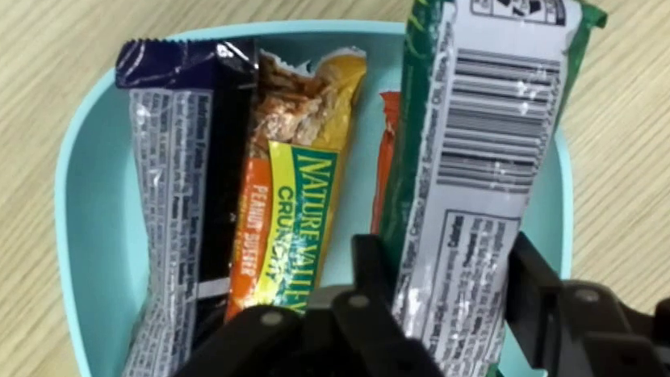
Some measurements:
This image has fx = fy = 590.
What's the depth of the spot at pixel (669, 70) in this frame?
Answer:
Roughly 23.3 cm
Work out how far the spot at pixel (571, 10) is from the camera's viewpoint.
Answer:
Roughly 13.1 cm
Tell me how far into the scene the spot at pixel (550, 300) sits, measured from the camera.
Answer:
Roughly 13.4 cm
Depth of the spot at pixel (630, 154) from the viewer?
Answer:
Roughly 24.1 cm
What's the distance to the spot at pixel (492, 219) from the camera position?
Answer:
Roughly 14.5 cm
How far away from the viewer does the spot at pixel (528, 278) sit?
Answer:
Roughly 14.2 cm
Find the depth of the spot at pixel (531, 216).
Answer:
Roughly 23.3 cm
